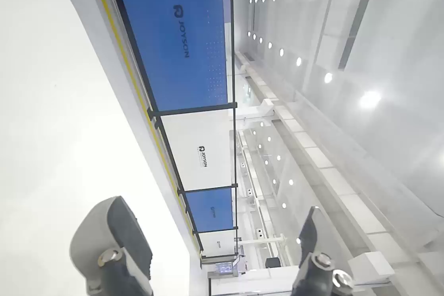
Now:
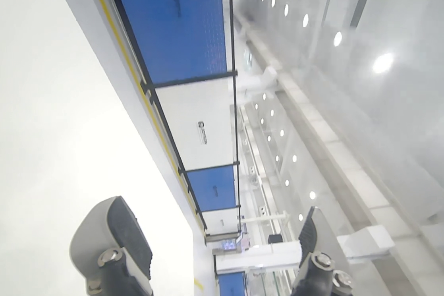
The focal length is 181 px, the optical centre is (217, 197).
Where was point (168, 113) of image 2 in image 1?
[171, 137]
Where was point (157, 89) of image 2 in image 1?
[162, 117]
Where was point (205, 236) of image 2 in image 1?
[201, 258]
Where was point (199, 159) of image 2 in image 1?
[198, 180]
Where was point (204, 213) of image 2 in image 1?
[201, 234]
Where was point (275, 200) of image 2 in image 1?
[273, 223]
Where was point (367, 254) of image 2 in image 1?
[367, 281]
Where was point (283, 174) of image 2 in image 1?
[280, 197]
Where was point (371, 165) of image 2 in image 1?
[365, 191]
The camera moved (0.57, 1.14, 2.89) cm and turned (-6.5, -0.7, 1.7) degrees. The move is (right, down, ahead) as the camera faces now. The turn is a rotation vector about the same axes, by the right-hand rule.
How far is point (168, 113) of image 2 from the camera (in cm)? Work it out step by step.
Match in image 1: (171, 137)
Lens distortion: small
Corrected for the turn = (171, 137) rotated by (6.5, 0.7, -1.7) degrees = (169, 115)
Disparity in y = 115 - 113 = 2 px, too small to triangulate
Depth by eye ≈ 207.8 cm
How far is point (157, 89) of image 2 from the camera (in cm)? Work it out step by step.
Match in image 1: (162, 117)
Lens distortion: small
Corrected for the turn = (162, 117) rotated by (6.5, 0.7, -1.7) degrees = (158, 93)
Disparity in y = 93 - 89 = 4 px, too small to triangulate
Depth by eye ≈ 190.1 cm
